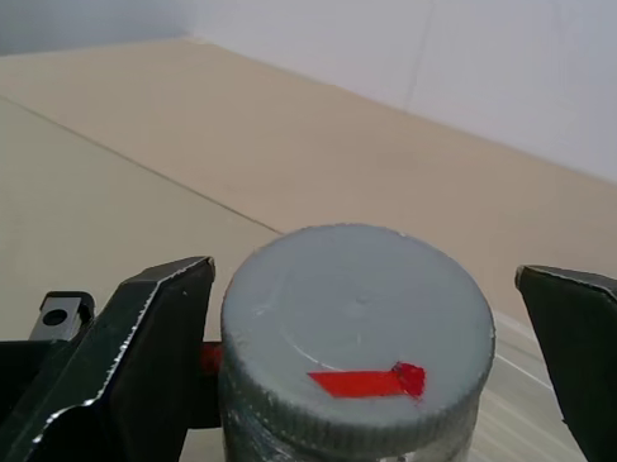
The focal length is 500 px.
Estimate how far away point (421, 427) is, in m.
0.066
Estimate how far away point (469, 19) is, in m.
0.630
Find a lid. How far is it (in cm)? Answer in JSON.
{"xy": [354, 317], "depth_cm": 7.4}
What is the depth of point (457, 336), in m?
0.078
